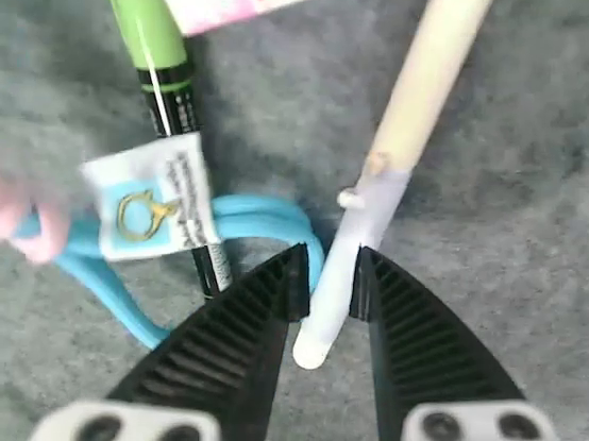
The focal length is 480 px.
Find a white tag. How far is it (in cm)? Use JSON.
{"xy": [152, 190], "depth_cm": 12.5}
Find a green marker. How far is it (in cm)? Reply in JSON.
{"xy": [150, 32], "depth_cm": 10.8}
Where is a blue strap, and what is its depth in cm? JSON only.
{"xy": [241, 215], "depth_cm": 13.2}
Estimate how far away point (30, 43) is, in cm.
11.9
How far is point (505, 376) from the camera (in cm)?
8.6
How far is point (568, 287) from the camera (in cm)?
14.7
